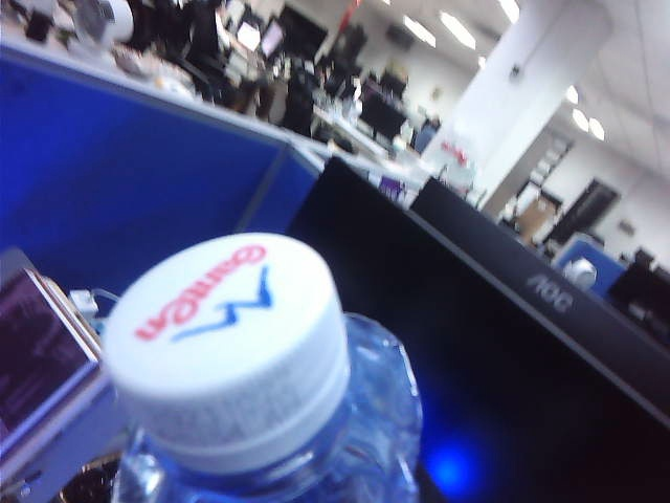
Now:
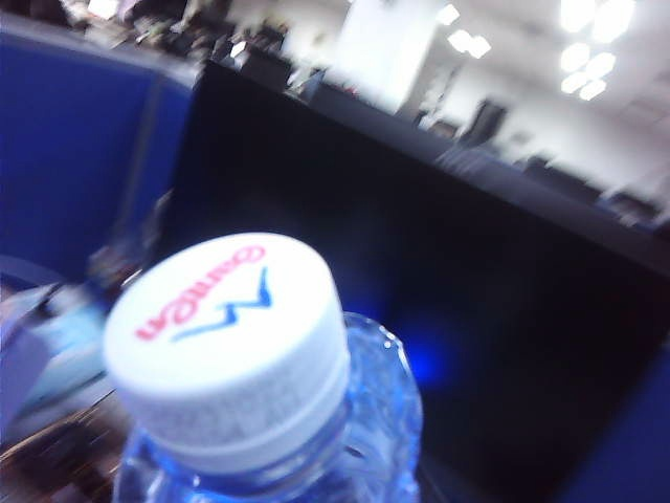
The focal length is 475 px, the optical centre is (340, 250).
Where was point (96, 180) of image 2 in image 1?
[211, 225]
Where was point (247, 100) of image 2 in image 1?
[358, 200]
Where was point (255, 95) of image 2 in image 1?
[366, 199]
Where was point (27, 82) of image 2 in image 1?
[176, 142]
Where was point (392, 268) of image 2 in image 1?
[459, 394]
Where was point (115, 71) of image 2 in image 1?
[250, 139]
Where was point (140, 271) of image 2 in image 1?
hidden
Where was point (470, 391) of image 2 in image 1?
out of view
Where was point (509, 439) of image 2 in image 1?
out of view
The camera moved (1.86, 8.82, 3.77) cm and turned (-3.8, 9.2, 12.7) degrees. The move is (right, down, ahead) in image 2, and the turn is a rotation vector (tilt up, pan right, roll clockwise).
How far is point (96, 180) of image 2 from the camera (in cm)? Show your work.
Same point in image 1: (211, 225)
Lens distortion: small
Without the rotation = (211, 225) rotated by (3.8, -9.2, -12.7) degrees = (118, 231)
Shift in y = 231 - 180 = 51 px
Pixels from centre = 231 - 250 = -19 px
Depth = (focal length · move down - pixels from centre · move ahead) / shift = (475 · 8.82 - (-19) · 3.77) / 51 = (4189.5 - (-71.63)) / 51 = 4261.13 / 51 = 83.6 cm
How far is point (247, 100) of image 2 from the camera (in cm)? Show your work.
Same point in image 1: (358, 200)
Lens distortion: small
Without the rotation = (358, 200) rotated by (3.8, -9.2, -12.7) degrees = (267, 173)
Shift in y = 173 - 100 = 73 px
Pixels from centre = 173 - 250 = -77 px
Depth = (focal length · move down - pixels from centre · move ahead) / shift = (475 · 8.82 - (-77) · 3.77) / 73 = (4189.5 - (-290.29)) / 73 = 4479.79 / 73 = 61.4 cm
